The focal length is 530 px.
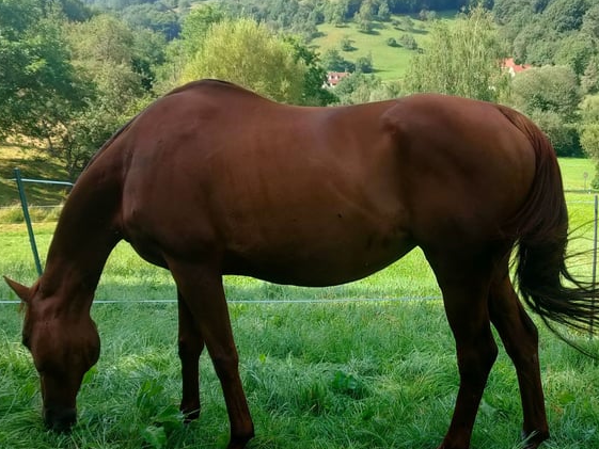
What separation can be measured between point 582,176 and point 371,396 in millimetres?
4752

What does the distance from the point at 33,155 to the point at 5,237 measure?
1558 millimetres

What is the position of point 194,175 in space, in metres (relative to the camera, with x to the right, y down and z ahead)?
(-0.47, -0.22, 2.44)

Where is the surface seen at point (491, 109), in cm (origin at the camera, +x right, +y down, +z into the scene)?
(89, -53, 244)

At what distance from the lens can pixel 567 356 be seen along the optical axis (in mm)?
3711

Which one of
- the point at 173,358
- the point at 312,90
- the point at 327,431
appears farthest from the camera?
the point at 312,90

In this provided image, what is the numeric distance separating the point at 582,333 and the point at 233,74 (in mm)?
5856

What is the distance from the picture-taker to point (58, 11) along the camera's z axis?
7779mm

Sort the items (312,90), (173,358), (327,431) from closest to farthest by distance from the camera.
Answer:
(327,431) < (173,358) < (312,90)

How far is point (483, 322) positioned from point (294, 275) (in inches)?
36.3

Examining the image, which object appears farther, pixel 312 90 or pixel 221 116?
pixel 312 90

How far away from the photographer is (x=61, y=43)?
7.81 meters

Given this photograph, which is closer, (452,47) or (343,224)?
(343,224)

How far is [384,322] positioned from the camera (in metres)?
4.43

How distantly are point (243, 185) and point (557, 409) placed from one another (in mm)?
2229

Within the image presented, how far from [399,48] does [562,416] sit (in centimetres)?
639

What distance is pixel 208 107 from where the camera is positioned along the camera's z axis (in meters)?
2.60

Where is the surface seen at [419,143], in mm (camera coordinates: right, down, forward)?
(526, -355, 2330)

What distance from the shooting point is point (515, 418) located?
9.48ft

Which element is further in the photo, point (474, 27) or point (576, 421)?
point (474, 27)

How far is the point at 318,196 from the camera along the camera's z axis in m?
2.36

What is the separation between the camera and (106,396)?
10.5 feet

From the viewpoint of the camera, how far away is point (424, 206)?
2.33m
